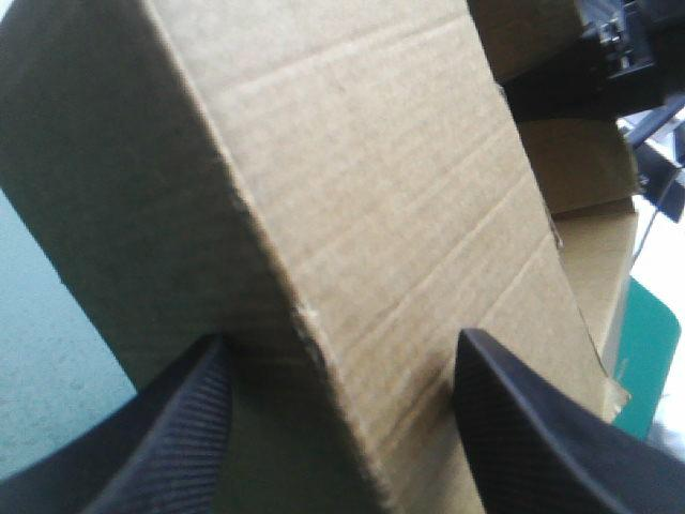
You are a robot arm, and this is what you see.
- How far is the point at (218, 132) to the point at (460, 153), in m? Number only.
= 0.087
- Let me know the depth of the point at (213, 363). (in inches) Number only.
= 4.1
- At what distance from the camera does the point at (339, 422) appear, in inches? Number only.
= 4.1
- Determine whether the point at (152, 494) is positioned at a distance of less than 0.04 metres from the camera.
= No
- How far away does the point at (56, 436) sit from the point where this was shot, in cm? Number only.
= 37.1
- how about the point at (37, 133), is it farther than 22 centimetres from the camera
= No
